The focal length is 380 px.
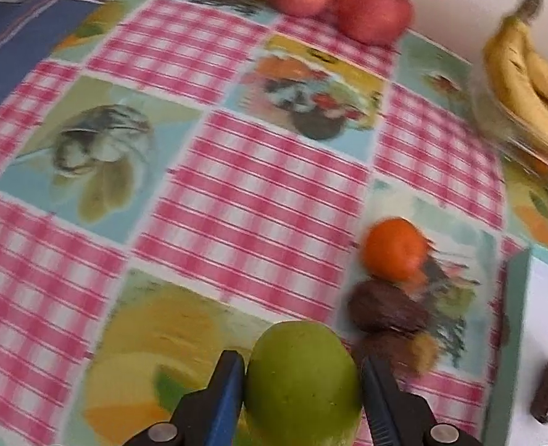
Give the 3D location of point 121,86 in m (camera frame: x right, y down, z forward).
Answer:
(-0.120, -0.109, 0.268)

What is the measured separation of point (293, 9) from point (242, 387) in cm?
36.2

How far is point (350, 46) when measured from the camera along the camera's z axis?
1.167ft

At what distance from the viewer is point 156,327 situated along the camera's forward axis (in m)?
0.198

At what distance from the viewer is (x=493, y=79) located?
286mm

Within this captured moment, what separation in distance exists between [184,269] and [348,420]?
141mm

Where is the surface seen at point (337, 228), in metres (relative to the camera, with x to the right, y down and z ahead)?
(0.042, 0.004, 0.249)

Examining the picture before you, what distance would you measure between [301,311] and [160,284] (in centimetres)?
8.4

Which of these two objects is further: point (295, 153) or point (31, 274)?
point (295, 153)

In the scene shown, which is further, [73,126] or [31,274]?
[73,126]

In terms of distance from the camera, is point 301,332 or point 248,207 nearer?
point 301,332

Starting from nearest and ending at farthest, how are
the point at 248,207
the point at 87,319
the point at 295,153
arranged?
the point at 87,319
the point at 248,207
the point at 295,153

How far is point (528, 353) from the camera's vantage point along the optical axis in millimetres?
229

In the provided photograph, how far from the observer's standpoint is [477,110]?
0.309 metres

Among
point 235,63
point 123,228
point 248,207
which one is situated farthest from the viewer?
point 235,63

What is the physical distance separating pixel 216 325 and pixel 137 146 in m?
0.133

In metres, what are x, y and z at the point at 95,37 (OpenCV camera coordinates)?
(-0.164, -0.171, 0.289)

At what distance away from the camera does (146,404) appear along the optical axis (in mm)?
177

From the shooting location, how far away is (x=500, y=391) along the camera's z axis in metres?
0.201

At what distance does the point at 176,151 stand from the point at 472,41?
1.253 feet

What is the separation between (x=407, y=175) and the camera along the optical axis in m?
0.279

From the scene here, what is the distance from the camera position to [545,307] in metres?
0.250

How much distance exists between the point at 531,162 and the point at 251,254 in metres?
0.309
